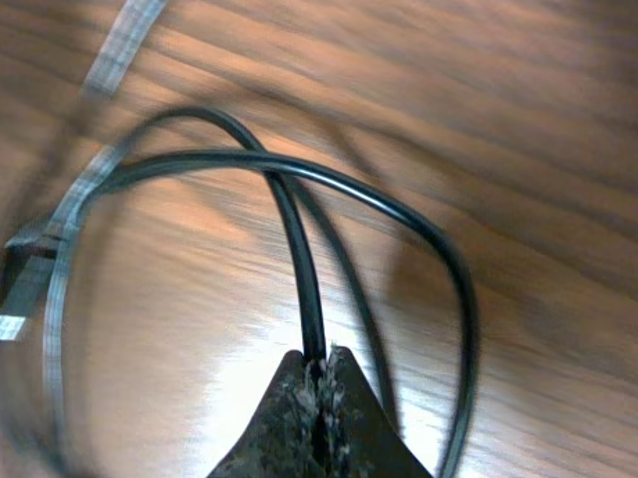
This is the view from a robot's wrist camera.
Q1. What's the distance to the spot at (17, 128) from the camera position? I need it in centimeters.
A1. 17.9

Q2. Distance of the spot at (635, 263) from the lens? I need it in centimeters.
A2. 11.7

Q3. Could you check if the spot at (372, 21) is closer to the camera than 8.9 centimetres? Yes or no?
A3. no

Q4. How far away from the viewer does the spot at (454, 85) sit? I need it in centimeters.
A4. 13.1

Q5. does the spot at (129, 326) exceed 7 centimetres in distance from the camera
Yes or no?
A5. yes

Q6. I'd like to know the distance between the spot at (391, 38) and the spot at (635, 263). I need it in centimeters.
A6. 9.2

